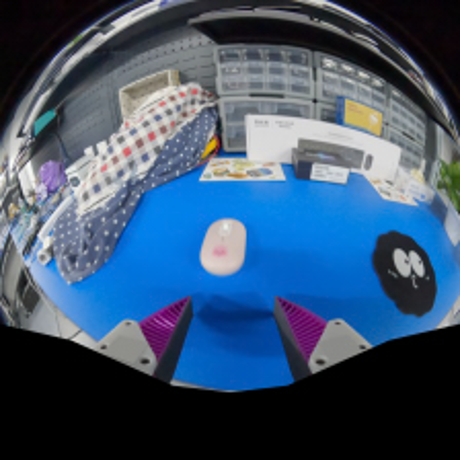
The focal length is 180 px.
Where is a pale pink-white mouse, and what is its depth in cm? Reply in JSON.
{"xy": [222, 243], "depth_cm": 23.6}
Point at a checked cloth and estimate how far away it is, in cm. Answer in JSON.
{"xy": [124, 175], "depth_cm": 36.3}
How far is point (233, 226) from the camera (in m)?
0.268
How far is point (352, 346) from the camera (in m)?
0.061
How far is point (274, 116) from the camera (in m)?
0.400
